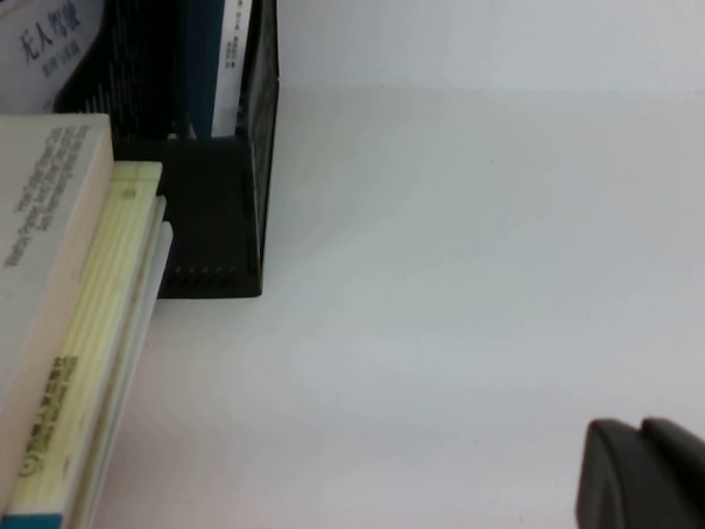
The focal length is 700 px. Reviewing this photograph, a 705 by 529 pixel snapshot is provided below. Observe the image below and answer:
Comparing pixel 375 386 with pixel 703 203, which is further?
pixel 703 203

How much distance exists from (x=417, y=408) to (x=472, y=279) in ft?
0.322

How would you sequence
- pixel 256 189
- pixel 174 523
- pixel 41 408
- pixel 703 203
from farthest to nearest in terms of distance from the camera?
1. pixel 703 203
2. pixel 256 189
3. pixel 174 523
4. pixel 41 408

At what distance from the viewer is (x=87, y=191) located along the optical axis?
0.862 feet

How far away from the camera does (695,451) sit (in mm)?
100

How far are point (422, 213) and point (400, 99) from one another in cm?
14.9

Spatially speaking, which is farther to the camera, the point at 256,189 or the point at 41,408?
the point at 256,189

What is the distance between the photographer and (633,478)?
0.302 ft

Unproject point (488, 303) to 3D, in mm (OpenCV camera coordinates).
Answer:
(72, 21, 373)

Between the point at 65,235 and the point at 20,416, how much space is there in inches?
2.53

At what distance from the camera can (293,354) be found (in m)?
0.339

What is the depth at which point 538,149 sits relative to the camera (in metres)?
0.498

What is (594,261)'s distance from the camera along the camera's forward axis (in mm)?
404

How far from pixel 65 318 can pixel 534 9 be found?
1.421ft

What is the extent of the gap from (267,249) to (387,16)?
0.235m

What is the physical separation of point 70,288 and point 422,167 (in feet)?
0.932

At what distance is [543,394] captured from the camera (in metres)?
0.326

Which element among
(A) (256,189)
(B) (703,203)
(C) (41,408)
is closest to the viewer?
(C) (41,408)

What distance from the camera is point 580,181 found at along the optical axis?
46.8 cm

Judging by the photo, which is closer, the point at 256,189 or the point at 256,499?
the point at 256,499

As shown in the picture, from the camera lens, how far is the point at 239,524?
10.63 inches

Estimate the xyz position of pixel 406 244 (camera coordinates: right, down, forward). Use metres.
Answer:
(0.031, -0.012, 0.409)

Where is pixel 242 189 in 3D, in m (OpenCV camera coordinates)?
(-0.051, -0.035, 0.328)
